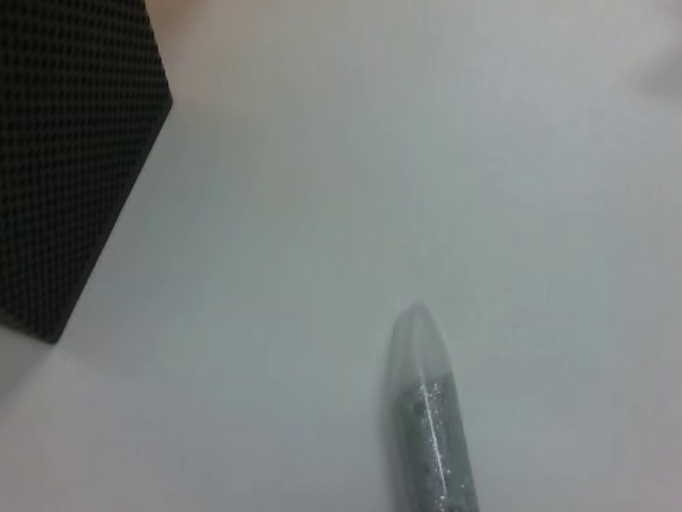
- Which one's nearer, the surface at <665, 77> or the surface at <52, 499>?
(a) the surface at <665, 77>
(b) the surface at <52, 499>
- b
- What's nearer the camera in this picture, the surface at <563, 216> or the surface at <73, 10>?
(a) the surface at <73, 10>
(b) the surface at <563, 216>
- a
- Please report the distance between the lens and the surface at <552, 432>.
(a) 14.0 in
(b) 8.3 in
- b
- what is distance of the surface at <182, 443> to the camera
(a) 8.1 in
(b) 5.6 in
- a
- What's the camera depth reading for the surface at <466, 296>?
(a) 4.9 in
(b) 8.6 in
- b
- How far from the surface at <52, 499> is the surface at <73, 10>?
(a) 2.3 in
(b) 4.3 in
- b
